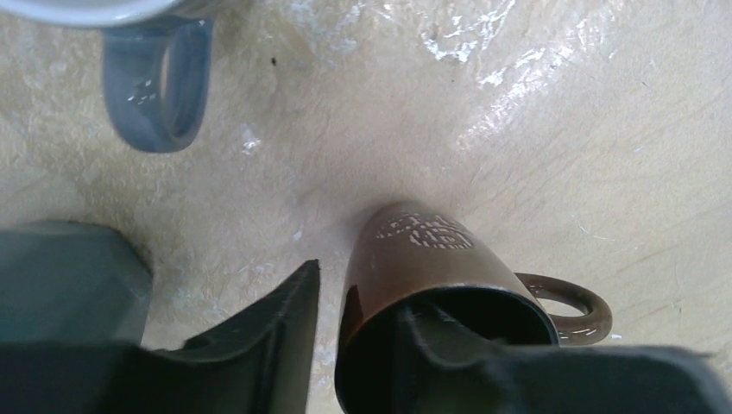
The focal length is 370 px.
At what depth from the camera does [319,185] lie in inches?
6.77

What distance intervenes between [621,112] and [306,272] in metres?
0.160

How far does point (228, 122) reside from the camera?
0.156 meters

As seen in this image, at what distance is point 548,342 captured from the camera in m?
0.106

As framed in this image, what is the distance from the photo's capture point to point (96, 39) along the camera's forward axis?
5.48 inches

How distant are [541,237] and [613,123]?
0.211ft

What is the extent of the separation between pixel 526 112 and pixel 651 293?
0.478ft

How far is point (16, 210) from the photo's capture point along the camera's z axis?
16.3 centimetres

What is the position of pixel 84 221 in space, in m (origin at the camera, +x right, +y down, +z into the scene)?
(-0.132, 0.005, 0.168)

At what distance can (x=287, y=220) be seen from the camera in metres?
0.178

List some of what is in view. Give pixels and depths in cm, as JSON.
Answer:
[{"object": "grey mug", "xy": [160, 82], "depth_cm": 8.5}, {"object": "brown mug", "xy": [432, 254], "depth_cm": 11.3}]

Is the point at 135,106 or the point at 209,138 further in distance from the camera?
the point at 209,138

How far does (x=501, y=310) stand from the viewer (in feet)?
0.377

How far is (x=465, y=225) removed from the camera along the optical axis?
0.188 meters

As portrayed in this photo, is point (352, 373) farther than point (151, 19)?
Yes

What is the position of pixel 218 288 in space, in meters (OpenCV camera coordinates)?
(-0.079, 0.040, 0.190)

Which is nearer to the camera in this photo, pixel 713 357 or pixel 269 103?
pixel 269 103

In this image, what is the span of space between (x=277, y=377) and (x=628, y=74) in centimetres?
18.7
